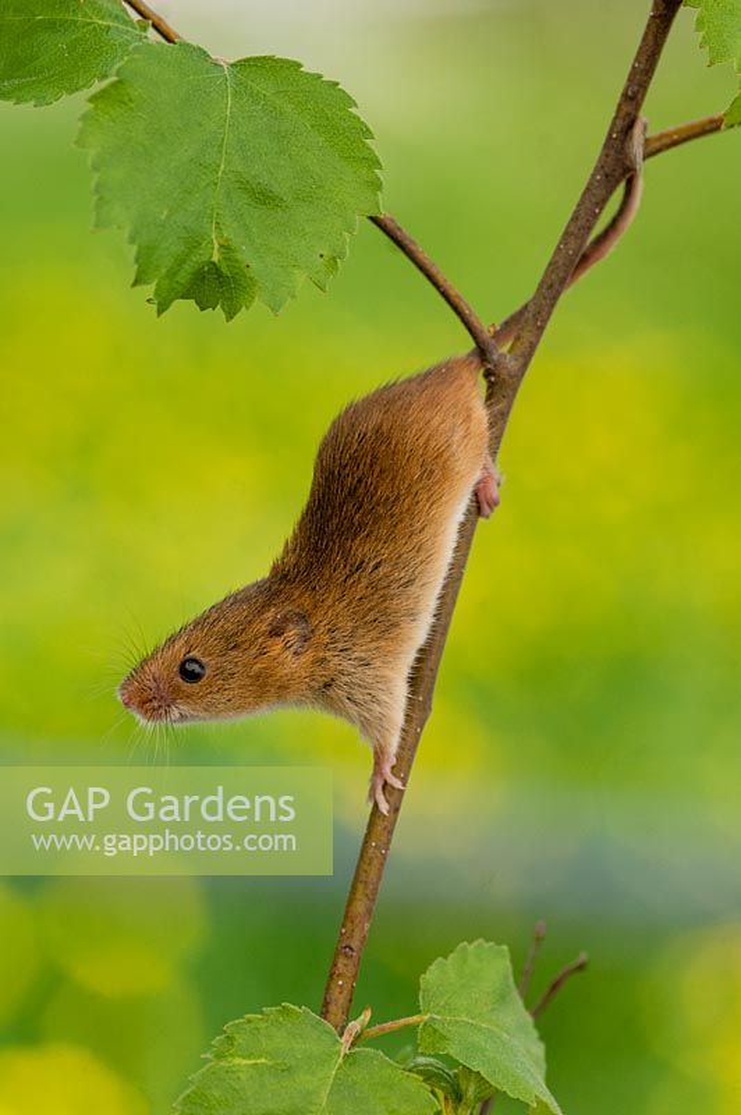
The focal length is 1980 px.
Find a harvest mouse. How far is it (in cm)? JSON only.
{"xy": [344, 572], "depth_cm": 22.9}
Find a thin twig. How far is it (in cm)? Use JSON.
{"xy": [532, 958], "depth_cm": 23.0}
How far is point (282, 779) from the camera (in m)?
0.270
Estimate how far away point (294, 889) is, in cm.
28.5
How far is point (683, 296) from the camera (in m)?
0.310
